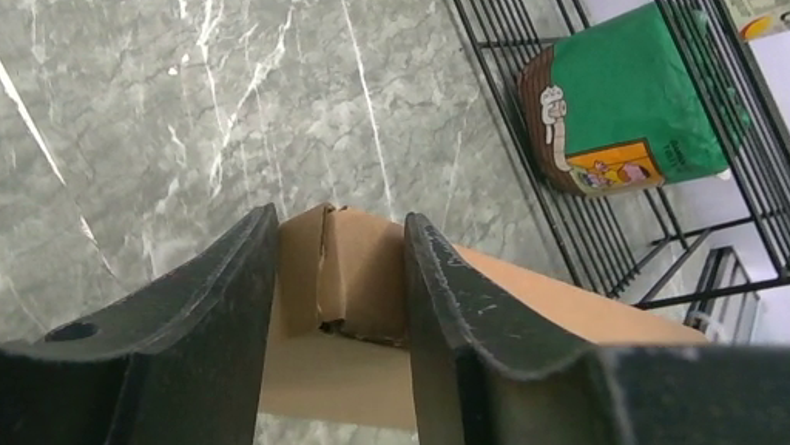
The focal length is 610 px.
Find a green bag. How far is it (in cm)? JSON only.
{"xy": [617, 122], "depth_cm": 39.7}
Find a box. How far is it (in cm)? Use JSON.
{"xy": [337, 366], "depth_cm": 15.7}
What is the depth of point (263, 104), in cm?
30.8
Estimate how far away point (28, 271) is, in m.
0.212
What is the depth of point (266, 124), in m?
0.305
